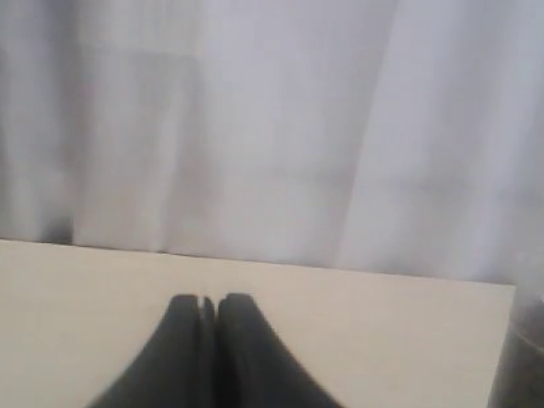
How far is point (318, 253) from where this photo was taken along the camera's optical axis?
71.4 centimetres

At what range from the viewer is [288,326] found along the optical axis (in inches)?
23.10

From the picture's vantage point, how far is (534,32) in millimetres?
662

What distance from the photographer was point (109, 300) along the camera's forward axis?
575 mm

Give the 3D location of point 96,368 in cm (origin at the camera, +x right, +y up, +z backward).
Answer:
(-13.3, -12.4, -47.9)

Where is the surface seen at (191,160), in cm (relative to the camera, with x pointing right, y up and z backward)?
(-8.1, 4.4, -64.7)

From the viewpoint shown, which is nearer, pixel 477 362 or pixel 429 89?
pixel 477 362

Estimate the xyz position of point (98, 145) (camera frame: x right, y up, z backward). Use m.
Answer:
(-0.172, 0.058, -0.627)

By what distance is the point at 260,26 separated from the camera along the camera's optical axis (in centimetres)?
60.8

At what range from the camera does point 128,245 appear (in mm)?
677

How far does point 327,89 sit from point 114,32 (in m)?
0.214

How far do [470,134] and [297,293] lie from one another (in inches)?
9.62

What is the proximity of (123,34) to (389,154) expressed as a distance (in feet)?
0.968

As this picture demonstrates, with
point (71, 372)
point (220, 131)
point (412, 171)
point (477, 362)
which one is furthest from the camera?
point (412, 171)

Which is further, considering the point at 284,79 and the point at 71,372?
the point at 284,79

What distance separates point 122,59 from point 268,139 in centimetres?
16.4

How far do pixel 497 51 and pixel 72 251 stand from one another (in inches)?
18.66

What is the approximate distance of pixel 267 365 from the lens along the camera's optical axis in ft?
0.294

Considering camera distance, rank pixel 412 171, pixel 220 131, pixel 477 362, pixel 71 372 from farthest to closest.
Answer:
pixel 412 171 > pixel 220 131 > pixel 477 362 > pixel 71 372

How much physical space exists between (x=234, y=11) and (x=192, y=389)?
0.555m

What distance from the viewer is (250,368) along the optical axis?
0.088 m

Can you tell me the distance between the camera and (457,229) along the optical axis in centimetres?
72.9

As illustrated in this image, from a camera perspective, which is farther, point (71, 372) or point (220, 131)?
point (220, 131)
